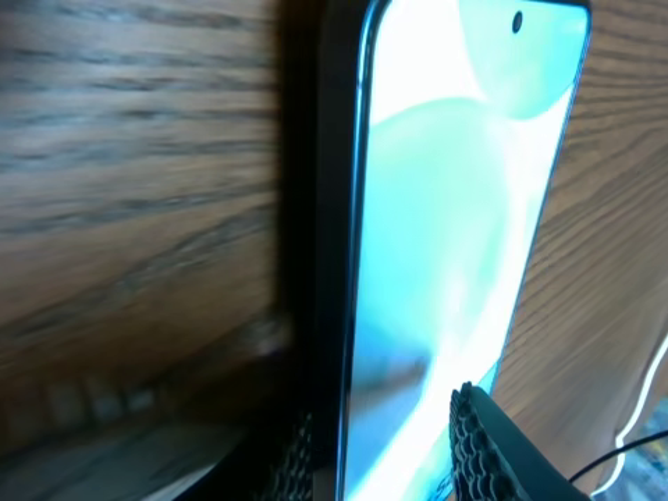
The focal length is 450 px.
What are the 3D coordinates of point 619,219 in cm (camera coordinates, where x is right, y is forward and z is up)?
(12.4, 18.5, 1.4)

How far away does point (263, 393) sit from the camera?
3.40 inches

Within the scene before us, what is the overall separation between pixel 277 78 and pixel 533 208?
0.241 ft

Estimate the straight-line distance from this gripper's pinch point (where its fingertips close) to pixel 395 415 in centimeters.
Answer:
0.8

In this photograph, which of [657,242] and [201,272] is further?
[657,242]

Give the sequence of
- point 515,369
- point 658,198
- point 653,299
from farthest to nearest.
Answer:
point 653,299
point 658,198
point 515,369

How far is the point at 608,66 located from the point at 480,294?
0.261 ft

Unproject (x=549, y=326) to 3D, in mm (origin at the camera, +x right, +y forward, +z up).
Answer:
(90, 182, -32)

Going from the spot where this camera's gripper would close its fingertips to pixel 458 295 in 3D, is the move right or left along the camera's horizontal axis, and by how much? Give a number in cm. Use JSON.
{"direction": "right", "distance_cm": 2.0}

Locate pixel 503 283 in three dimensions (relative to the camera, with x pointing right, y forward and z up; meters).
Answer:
(0.043, 0.111, -0.008)

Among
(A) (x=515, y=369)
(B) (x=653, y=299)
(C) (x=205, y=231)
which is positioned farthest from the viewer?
(B) (x=653, y=299)

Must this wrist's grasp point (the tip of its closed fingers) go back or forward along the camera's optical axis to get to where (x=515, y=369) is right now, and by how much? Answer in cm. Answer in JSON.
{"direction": "forward", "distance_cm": 8.1}

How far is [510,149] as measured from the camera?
0.291 ft

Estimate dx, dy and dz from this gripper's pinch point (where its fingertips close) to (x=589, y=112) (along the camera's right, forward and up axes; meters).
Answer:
(0.068, 0.031, 0.075)

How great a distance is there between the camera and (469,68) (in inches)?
2.79

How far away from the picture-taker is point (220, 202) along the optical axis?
0.065 metres

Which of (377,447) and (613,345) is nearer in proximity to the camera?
(377,447)

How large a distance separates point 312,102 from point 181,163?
2.1 centimetres

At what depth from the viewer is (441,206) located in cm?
8.0

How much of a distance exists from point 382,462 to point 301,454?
25mm

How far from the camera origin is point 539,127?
0.094m

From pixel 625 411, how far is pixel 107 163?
0.580 metres

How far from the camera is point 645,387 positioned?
18.23 inches

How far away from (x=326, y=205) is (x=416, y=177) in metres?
0.016

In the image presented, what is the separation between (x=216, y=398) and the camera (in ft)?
0.261

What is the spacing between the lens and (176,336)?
2.73 inches
